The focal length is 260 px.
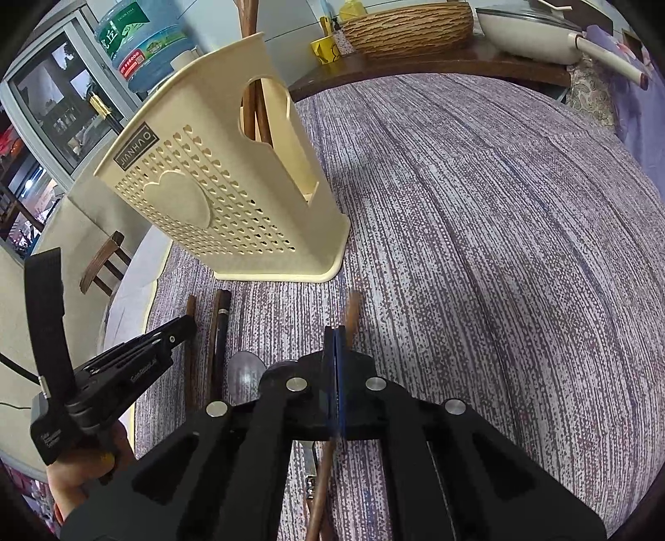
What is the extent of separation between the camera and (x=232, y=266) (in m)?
0.201

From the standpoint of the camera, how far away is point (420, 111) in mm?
268

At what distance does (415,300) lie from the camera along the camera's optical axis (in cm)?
14.8

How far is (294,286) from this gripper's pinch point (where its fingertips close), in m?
0.071

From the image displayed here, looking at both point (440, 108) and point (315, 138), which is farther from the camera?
point (315, 138)

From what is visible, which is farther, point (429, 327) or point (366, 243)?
point (366, 243)

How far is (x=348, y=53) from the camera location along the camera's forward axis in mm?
676

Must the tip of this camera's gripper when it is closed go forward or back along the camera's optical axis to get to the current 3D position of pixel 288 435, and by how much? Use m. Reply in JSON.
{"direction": "back", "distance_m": 0.070}

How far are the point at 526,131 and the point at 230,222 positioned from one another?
0.298m

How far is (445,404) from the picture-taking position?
0.063 meters

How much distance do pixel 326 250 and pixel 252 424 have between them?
0.128 m

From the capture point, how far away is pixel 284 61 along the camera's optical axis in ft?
2.016

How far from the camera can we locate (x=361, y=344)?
14.6 cm

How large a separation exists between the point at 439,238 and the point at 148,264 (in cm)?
39.6

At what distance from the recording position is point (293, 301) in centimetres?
18.2

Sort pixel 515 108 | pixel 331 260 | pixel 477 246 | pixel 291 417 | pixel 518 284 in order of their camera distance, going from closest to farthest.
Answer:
pixel 291 417 → pixel 518 284 → pixel 477 246 → pixel 331 260 → pixel 515 108

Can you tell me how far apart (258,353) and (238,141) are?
5.38 inches

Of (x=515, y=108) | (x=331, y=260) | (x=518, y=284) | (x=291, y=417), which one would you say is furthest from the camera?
(x=515, y=108)

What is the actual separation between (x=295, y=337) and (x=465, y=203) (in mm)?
157

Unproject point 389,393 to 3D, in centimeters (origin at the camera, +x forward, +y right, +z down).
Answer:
(7.0, 1.7, 3.8)

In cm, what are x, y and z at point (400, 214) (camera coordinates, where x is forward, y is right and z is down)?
(18.7, 5.1, -4.1)

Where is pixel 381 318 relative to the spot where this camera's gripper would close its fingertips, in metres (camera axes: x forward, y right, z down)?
(0.021, 0.028, -0.007)

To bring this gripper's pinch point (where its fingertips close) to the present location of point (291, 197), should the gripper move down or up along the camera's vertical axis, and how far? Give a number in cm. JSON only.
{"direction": "up", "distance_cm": 7.4}

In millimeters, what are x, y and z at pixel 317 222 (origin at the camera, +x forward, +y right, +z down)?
(156, -10, -29)

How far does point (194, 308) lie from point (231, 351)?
0.246 feet

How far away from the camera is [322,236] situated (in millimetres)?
165

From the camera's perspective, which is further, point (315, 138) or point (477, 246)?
point (315, 138)
